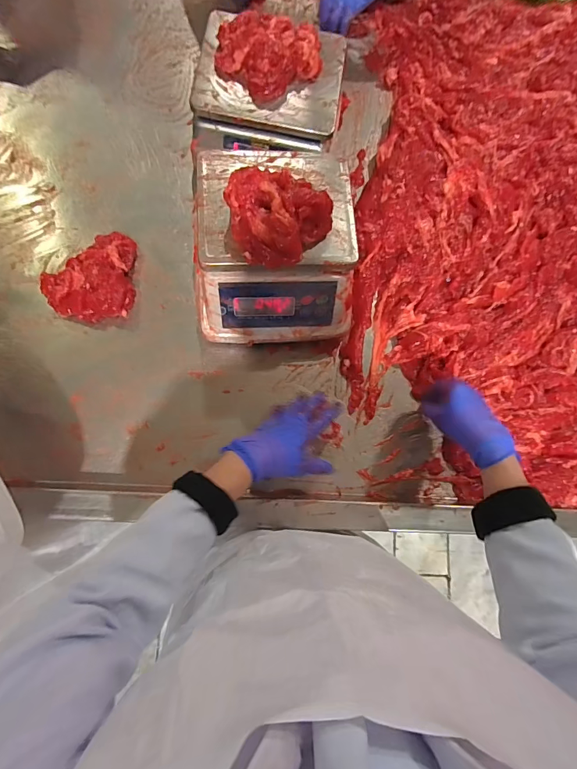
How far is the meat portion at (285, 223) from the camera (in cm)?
44.8
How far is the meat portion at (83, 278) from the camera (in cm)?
58.0
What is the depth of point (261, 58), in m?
0.528
